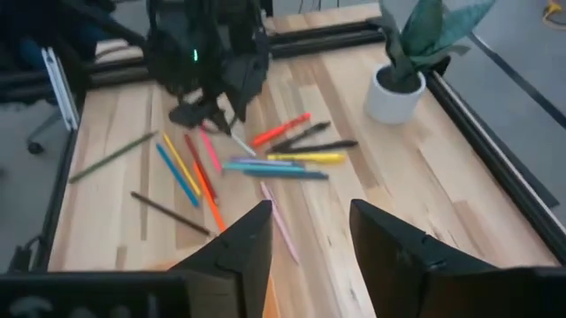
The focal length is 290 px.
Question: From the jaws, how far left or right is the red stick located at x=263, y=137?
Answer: 4.8 cm left.

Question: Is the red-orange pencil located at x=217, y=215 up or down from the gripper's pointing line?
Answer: The gripper should go down.

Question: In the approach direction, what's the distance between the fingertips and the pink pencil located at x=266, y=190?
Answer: 33.5 cm.

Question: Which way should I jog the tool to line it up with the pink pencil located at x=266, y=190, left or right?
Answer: left

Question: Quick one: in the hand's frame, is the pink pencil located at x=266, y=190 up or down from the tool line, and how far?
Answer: Move 15.8 cm down.

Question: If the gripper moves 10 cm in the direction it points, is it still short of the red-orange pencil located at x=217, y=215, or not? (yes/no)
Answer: yes

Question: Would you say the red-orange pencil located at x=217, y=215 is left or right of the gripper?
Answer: Easy: left.

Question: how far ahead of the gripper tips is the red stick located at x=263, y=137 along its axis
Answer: The red stick located at x=263, y=137: 42.4 cm.

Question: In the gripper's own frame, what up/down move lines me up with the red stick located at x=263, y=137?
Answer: It's 9.2 cm down.

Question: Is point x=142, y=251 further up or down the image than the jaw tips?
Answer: Point x=142, y=251 is further down in the image.

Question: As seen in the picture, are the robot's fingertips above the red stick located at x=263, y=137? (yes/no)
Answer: No.

